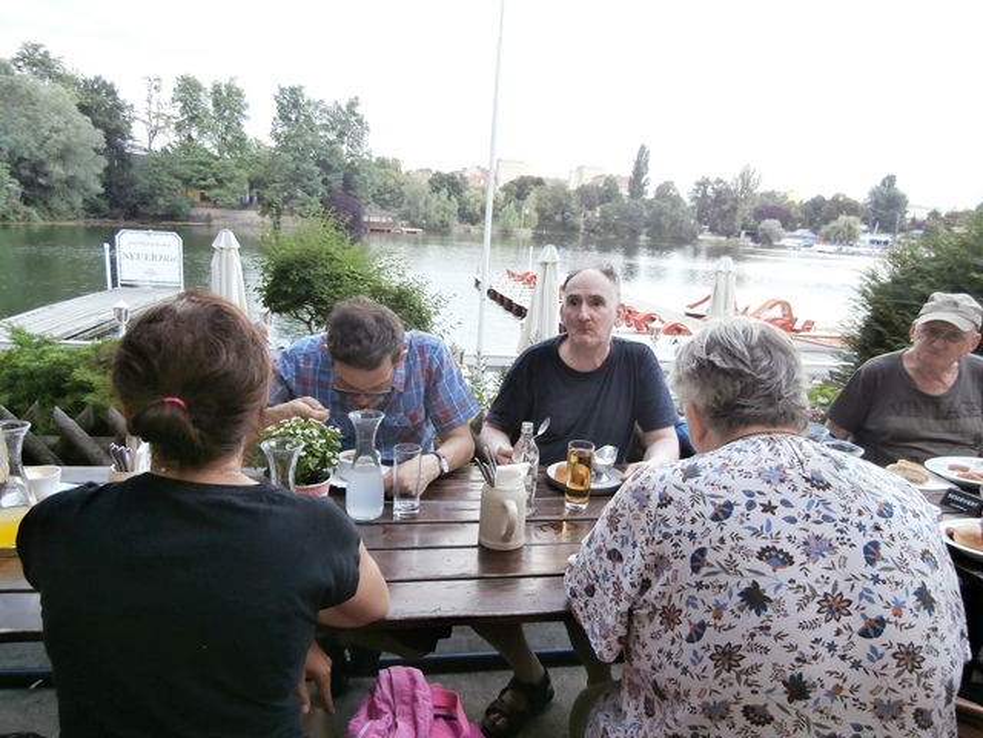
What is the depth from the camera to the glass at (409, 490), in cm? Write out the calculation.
Opposite edges: (407, 443), (406, 518)
Real span parallel to the image plane ~ 15.7 cm
Apparent span = sqrt((407 - 406)**2 + (518 - 443)**2) = 75 px
Focal length ~ 680 px
Distance from the camera = focal length * real span / apparent span = 680 * 15.7 / 75 = 142.3 cm
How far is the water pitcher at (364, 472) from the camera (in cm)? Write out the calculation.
Opposite edges: (365, 409), (364, 521)
Real span parallel to the image plane ~ 23.1 cm
Apparent span = sqrt((365 - 364)**2 + (521 - 409)**2) = 112 px
Distance from the camera = focal length * real span / apparent span = 680 * 23.1 / 112 = 140.3 cm
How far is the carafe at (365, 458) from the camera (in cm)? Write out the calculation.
Opposite edges: (368, 409), (363, 521)
Real span parallel to the image plane ~ 23.1 cm
Apparent span = sqrt((368 - 363)**2 + (521 - 409)**2) = 112 px
Distance from the camera = focal length * real span / apparent span = 680 * 23.1 / 112 = 140.3 cm
